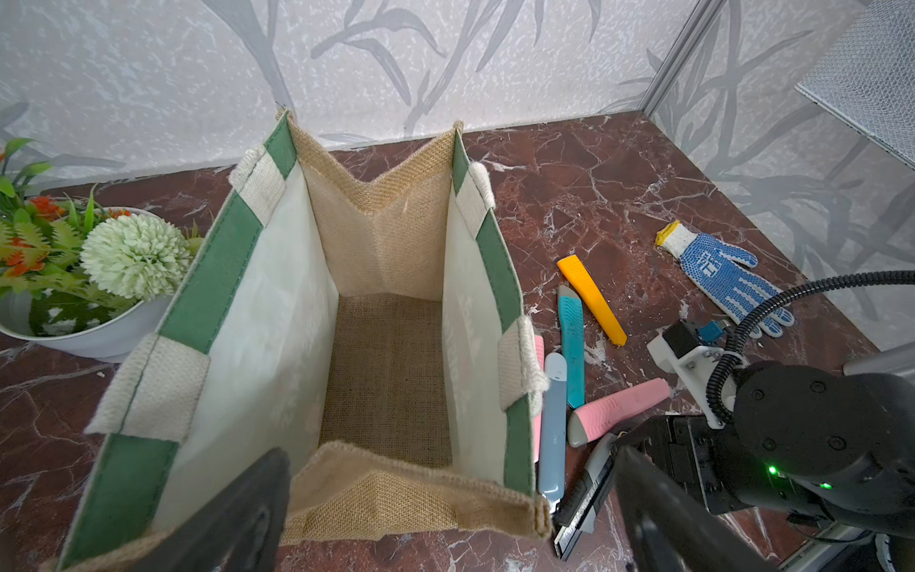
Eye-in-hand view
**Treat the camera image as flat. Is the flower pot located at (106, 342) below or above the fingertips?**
above

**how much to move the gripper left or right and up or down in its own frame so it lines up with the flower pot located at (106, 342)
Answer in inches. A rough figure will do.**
left by 11in, then down by 3in

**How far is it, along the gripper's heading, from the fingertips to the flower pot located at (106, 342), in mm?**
155mm

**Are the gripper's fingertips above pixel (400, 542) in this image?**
yes

